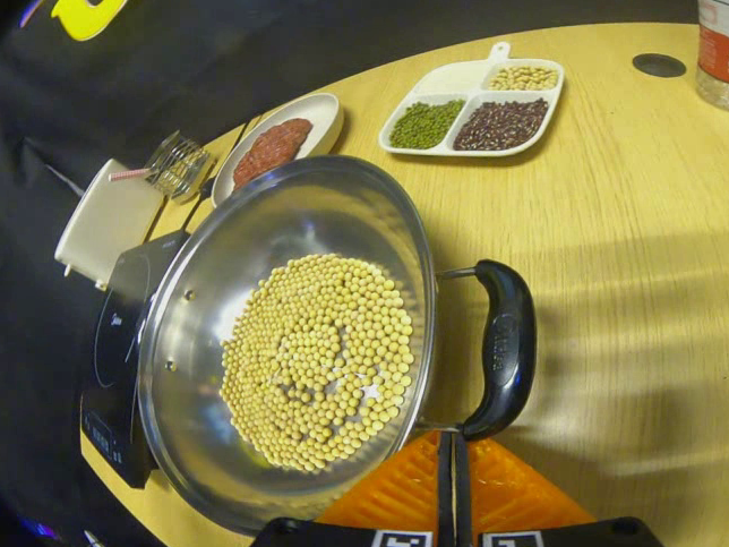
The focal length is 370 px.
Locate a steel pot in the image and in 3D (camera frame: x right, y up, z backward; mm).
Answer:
(294,340), at (-53, -55, -264)

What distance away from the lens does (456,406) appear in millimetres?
187

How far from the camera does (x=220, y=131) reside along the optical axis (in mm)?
687

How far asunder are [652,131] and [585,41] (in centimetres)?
20.6

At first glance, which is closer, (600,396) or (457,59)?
(600,396)

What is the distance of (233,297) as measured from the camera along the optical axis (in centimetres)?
31.3

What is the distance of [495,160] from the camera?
0.256m

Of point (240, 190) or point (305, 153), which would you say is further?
point (305, 153)

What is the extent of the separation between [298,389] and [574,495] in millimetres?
192

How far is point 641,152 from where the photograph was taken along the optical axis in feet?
0.614

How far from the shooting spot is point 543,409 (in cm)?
15.8

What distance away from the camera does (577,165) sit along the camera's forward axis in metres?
0.212

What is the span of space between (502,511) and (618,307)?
14.1 cm

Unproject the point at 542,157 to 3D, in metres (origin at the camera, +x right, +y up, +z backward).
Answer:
(0.127, 0.100, -0.233)

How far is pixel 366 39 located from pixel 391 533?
1.939ft

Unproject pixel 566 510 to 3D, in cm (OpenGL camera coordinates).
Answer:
(5.0, -7.5, -6.8)

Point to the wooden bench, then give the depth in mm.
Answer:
(725,295), 121 mm

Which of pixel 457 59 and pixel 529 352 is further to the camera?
pixel 457 59

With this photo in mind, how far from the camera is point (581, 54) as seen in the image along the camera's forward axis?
0.268 meters
